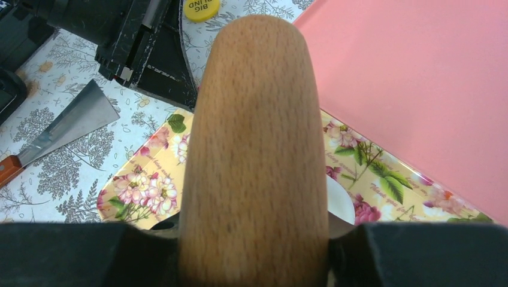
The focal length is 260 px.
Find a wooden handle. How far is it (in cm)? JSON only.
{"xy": [253, 242], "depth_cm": 5.0}
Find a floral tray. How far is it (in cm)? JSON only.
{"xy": [394, 194], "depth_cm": 21.5}
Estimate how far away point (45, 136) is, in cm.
31.8
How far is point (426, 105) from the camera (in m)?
0.237
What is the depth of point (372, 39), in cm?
27.4
